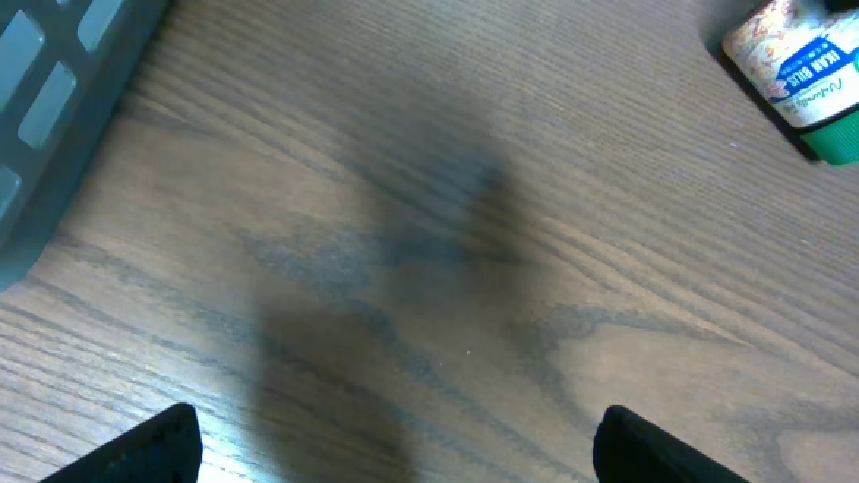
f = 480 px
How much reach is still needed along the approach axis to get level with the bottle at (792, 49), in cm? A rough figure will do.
about 17 centimetres

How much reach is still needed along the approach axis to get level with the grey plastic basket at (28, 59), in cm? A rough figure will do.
about 7 centimetres

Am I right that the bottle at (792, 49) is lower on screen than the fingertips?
no

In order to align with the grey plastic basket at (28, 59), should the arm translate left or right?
left

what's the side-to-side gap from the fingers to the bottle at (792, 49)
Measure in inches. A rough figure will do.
right 7 inches

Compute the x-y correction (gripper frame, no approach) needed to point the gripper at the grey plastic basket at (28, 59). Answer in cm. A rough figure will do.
left 10 centimetres, up 7 centimetres

